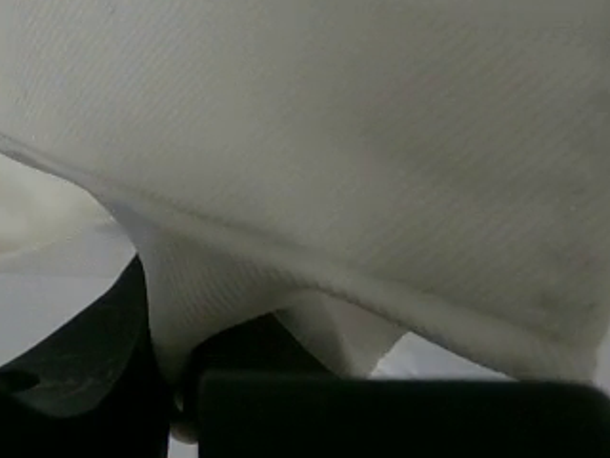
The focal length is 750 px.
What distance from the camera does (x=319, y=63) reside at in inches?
6.18

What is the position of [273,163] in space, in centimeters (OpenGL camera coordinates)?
(-0.6, 1.3, -14.4)

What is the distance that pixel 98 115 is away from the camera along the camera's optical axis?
157 mm

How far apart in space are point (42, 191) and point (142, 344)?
0.131m

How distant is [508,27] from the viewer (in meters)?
0.170

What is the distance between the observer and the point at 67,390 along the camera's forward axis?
0.232 ft

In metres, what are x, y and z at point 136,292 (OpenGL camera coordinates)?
(-0.024, -0.009, -0.105)

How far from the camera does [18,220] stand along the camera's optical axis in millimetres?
211

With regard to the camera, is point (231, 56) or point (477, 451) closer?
point (477, 451)

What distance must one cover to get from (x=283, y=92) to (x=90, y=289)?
0.106m

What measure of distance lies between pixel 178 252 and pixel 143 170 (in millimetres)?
30

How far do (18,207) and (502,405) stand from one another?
0.196m

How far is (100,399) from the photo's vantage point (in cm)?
6.6

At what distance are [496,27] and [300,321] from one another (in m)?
0.092

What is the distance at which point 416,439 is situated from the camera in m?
0.034

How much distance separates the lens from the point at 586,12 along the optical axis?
0.581ft

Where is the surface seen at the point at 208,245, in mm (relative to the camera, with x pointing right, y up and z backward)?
(-17, -3, -129)

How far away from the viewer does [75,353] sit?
8.3 centimetres

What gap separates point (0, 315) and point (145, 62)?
116 mm

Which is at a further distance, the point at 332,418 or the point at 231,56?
the point at 231,56
